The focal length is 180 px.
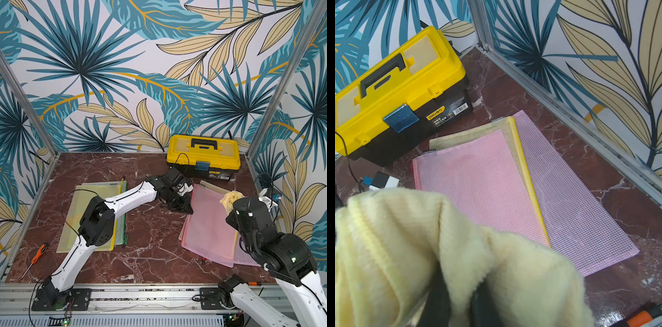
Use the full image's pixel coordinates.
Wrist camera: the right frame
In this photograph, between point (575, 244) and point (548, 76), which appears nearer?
point (575, 244)

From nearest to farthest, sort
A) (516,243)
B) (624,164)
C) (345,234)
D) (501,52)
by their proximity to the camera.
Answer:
(345,234), (516,243), (624,164), (501,52)

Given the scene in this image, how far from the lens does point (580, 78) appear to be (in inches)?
16.80

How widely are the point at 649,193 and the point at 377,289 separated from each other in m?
0.47

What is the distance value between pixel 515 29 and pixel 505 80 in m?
0.12

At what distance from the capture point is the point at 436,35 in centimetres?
39.6

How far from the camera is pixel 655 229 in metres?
0.38

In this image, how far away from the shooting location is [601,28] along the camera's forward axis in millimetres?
320

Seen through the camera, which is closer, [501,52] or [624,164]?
[624,164]

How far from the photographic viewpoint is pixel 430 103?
409 millimetres

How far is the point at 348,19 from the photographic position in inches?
15.65

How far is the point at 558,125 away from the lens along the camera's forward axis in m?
0.47

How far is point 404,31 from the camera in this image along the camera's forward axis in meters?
0.50

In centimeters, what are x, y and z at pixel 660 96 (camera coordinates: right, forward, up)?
(22.4, 32.1, 8.9)

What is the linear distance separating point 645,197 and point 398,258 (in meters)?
0.44

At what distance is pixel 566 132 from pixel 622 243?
224 millimetres

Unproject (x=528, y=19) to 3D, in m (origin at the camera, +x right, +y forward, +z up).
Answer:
(0.062, 0.440, 0.306)
